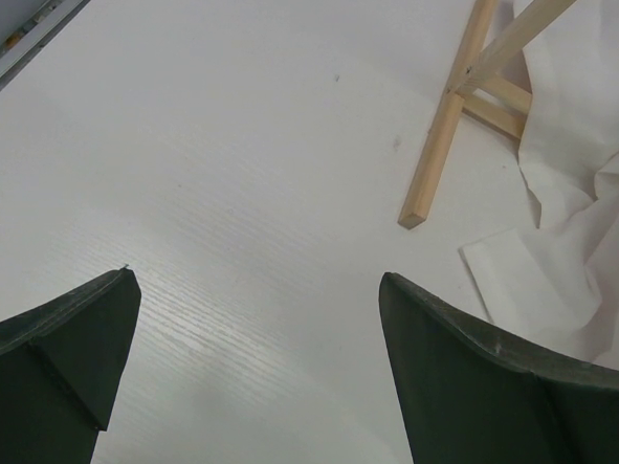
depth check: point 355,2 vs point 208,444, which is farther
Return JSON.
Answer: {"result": "point 355,2"}
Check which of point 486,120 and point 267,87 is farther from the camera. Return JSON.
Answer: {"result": "point 486,120"}
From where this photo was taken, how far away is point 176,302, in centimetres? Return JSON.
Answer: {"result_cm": 29.0}
